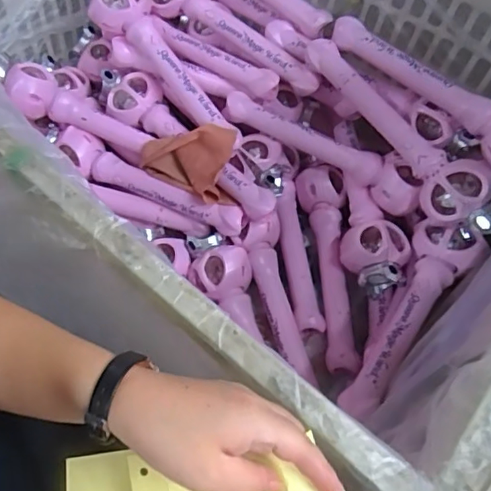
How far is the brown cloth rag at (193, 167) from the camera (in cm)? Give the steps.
Opposite edges: (139, 154), (232, 154)
True size ~ 14.5 cm
Size in the image = 232 - 139 = 93 px
Focal length ~ 520 px
Depth = focal length * true size / size in the image = 520 * 14.5 / 93 = 81.1 cm
